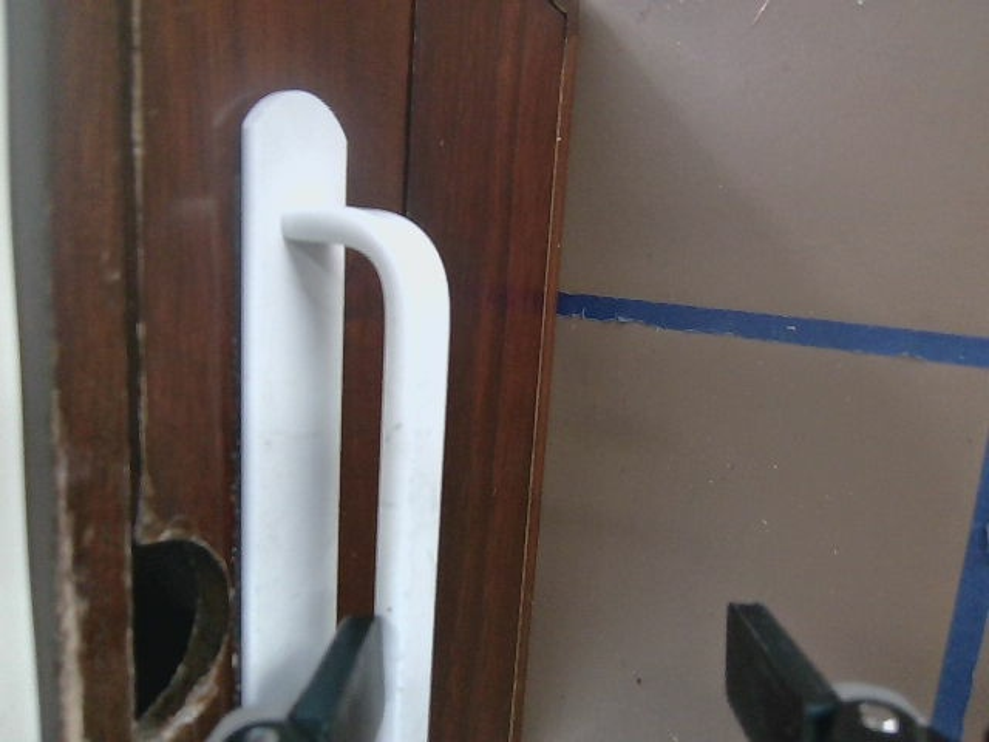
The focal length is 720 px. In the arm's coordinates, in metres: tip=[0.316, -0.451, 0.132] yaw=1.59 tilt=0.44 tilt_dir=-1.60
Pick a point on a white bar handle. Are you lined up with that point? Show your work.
White bar handle: pixel (414, 464)
Going straight down, the gripper lands at: (676, 491)
Gap right in the image ~ -0.014 m
Gap up in the image ~ 0.043 m
Image right, in the arm's axes = (cos(yaw), sin(yaw)) = (cos(1.59), sin(1.59)) = (-0.019, 1.000)
Image up, in the arm's axes = (-sin(yaw), cos(yaw)) = (-1.000, -0.019)
Move = gap right * image right + gap up * image up = -0.014 * (-0.019, 1.000) + 0.043 * (-1.000, -0.019) = (-0.043, -0.015) m
Goal = tip + move = (0.316, -0.451) + (-0.043, -0.015) = (0.273, -0.466) m
Distance to move = sqrt((-0.043)**2 + (-0.015)**2) = 0.046 m
Lined up (within 0.02 m)? 0.046 >= 0.02, so no
